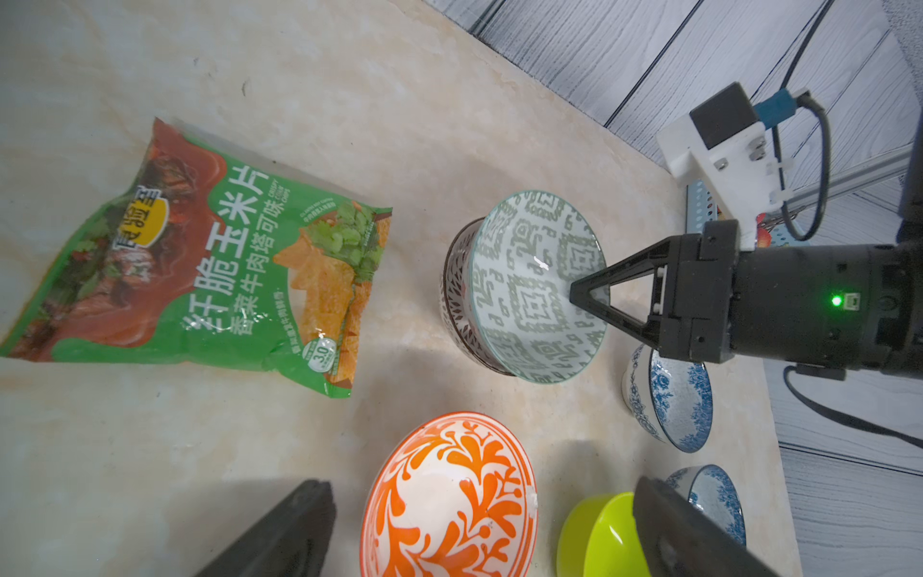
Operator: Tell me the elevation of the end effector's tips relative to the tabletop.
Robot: About 15 cm
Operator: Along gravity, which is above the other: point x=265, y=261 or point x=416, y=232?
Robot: Point x=265, y=261
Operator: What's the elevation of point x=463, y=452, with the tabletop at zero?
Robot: About 2 cm
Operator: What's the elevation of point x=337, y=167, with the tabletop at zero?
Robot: About 0 cm
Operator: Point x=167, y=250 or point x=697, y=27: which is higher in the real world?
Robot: Point x=697, y=27
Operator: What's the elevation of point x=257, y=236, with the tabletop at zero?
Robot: About 4 cm
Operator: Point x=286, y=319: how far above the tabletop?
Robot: About 3 cm
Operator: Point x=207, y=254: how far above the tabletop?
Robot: About 4 cm
